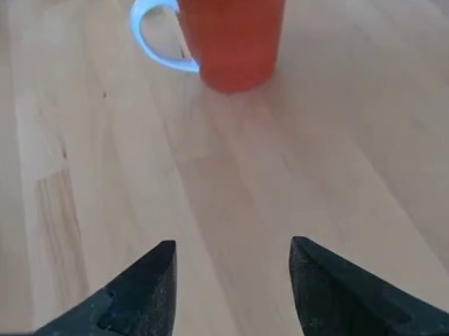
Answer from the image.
Input: Would a 42 cm advance of the TCP along its approach vector fall short of the mug? Yes or no?
Output: No.
Input: Do the fingers need to come up or go down in the wrist cam's view to aim at the mug? Tell me briefly.
Output: In the picture, up.
